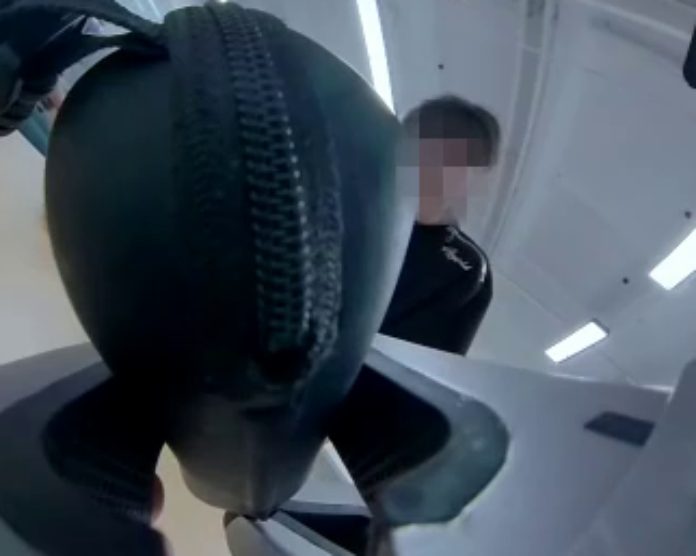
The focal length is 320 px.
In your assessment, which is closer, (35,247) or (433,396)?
(433,396)

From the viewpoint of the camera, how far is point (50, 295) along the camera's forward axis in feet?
1.21

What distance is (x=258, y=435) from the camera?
8.2cm

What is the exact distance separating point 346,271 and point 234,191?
0.03m

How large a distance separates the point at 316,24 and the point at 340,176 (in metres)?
4.53

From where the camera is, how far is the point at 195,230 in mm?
55

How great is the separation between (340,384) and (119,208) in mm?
67

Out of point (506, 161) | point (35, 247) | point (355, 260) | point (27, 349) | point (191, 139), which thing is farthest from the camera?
point (506, 161)

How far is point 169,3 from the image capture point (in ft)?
9.94

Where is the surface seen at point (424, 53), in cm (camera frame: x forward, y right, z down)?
(270.0, 85.7, -202.1)

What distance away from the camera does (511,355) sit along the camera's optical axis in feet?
15.34

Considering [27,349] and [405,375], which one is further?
[27,349]

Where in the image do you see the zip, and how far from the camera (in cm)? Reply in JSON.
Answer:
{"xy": [269, 187], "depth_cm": 5.7}

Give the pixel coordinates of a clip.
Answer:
[1, 89]

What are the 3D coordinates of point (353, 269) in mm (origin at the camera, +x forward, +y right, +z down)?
(72, 1, -2)

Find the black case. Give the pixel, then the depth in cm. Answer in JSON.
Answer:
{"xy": [195, 208], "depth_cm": 5.4}

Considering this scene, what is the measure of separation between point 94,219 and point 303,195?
4.3 cm

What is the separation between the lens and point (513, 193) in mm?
3229

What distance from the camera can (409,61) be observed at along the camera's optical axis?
9.551 feet

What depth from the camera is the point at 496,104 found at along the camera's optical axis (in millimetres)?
2634
